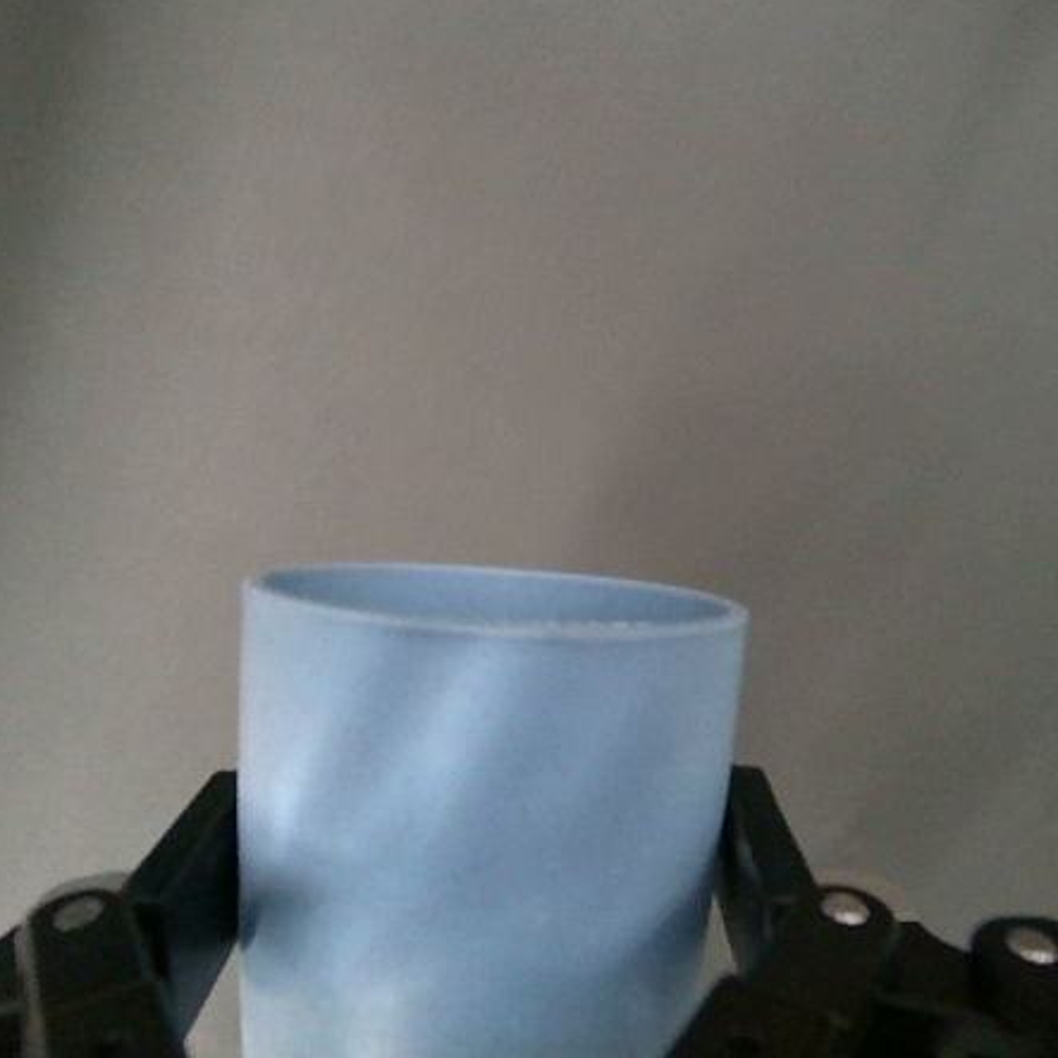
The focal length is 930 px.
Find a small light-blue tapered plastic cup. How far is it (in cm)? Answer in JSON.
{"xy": [483, 782], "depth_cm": 10.6}
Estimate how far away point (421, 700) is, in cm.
10.6
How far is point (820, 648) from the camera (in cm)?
62.3
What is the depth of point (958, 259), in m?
0.505
